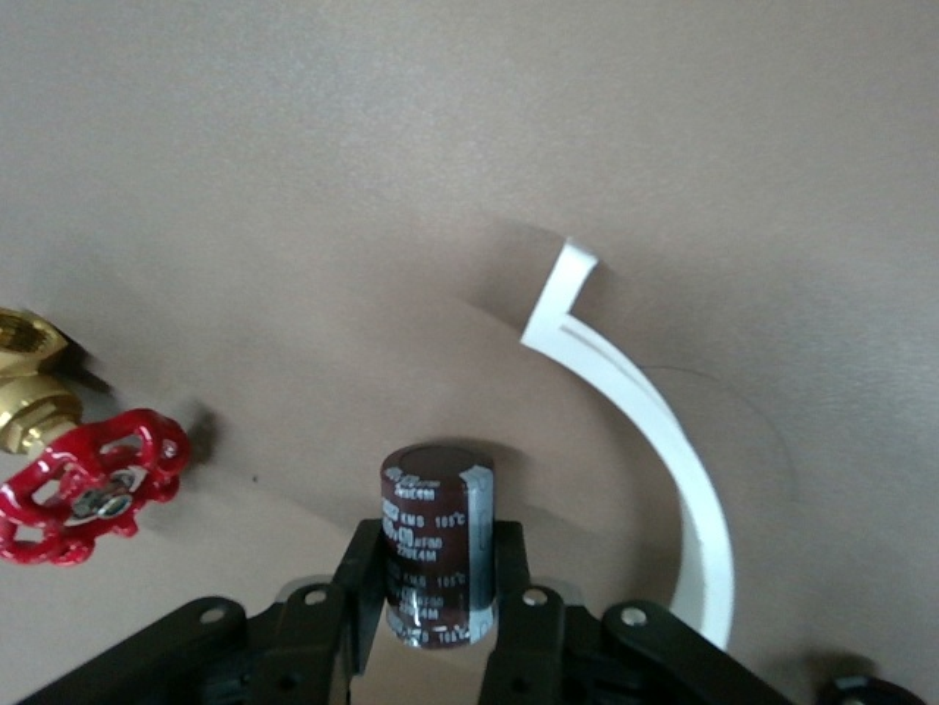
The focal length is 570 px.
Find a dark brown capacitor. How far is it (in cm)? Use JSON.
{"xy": [436, 541], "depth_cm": 14.0}
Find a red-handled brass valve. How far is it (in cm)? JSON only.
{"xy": [87, 486], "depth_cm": 14.3}
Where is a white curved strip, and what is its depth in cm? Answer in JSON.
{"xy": [662, 441], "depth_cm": 14.0}
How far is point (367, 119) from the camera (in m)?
0.151
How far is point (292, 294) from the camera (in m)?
0.165
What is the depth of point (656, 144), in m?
0.144
